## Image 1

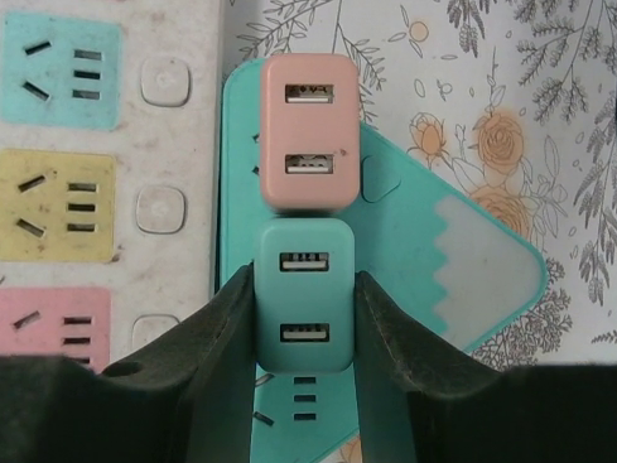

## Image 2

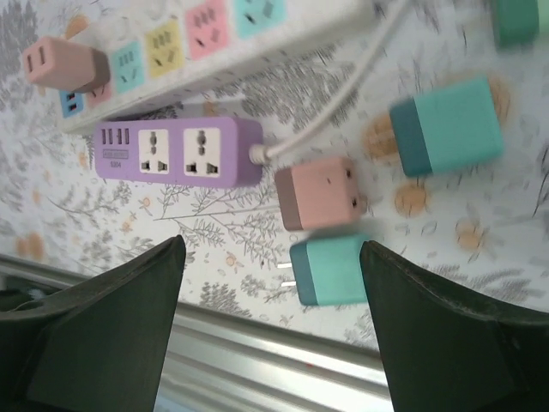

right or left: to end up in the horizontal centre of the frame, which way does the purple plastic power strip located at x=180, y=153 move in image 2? Right
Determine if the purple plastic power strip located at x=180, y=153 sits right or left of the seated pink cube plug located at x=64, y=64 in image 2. Right
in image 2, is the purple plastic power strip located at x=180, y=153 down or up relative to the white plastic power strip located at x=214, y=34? Down
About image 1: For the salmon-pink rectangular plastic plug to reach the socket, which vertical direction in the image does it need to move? Down
